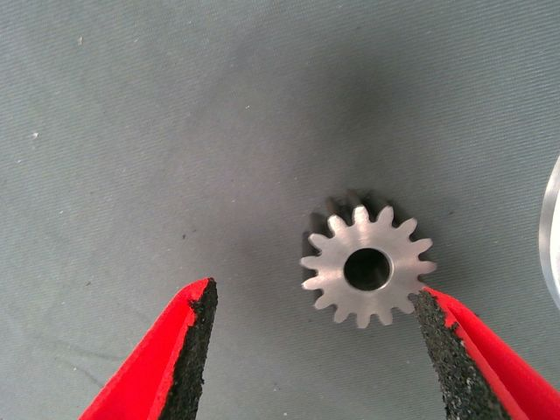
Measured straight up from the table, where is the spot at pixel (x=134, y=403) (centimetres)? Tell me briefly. It's 8 centimetres up.
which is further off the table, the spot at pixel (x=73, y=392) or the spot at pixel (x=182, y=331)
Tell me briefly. The spot at pixel (x=182, y=331) is higher.
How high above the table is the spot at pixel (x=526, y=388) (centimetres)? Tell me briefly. It's 7 centimetres up.
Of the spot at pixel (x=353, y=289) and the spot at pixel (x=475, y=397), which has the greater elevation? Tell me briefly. It's the spot at pixel (x=475, y=397).
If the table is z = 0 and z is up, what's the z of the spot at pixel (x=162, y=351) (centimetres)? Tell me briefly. Its height is 7 centimetres.
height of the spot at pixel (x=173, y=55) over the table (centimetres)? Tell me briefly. It's 0 centimetres up.
